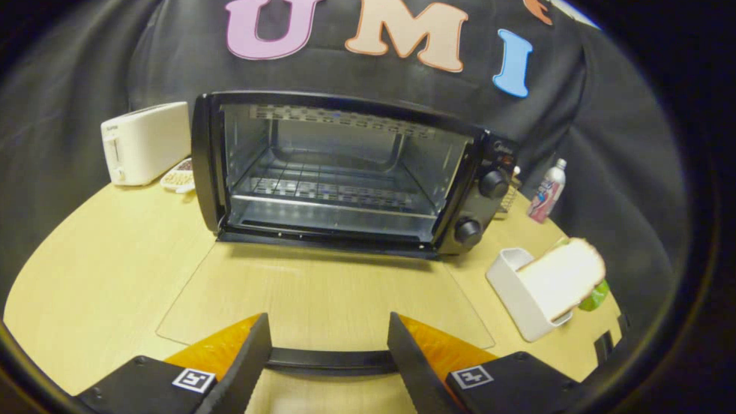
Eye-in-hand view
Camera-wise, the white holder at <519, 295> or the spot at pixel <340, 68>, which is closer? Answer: the white holder at <519, 295>
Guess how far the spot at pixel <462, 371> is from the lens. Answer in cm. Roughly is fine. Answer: 7 cm
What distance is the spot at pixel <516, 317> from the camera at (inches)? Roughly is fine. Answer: 9 in
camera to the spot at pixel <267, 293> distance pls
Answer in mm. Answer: 204 mm
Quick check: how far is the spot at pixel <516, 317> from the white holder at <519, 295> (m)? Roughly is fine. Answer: 0.03 m
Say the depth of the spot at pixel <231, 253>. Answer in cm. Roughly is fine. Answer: 24 cm
